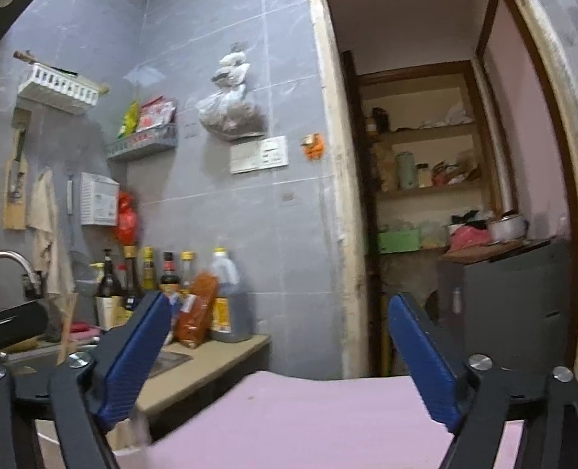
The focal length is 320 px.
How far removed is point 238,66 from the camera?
2.817 ft

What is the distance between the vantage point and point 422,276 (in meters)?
1.958

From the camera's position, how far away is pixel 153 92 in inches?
41.35

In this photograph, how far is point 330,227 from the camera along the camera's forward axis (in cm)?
82.7

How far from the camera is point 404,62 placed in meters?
1.887

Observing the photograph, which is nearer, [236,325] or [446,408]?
[446,408]

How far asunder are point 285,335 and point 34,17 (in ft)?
4.190

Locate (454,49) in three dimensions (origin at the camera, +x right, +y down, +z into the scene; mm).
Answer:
(1164, -1237, 1738)

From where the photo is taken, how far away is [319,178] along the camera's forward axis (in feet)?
2.746

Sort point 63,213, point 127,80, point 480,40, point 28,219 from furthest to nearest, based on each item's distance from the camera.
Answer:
point 480,40
point 127,80
point 63,213
point 28,219

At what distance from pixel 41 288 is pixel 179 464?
693 millimetres

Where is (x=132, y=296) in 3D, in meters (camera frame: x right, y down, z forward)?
(-0.426, 0.178, 0.805)

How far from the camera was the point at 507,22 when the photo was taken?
3.346ft

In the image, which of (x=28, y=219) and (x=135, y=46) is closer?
(x=28, y=219)

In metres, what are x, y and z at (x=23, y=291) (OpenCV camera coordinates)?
(-0.727, 0.178, 0.659)

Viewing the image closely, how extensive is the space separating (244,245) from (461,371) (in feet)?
2.780

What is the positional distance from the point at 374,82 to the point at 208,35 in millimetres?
1372

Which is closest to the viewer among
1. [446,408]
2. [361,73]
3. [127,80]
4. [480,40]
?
[446,408]

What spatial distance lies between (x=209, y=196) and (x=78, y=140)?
1.621 feet

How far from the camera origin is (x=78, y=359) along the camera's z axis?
0.074 meters

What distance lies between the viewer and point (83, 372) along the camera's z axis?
71 mm

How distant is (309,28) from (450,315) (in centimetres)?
121.9
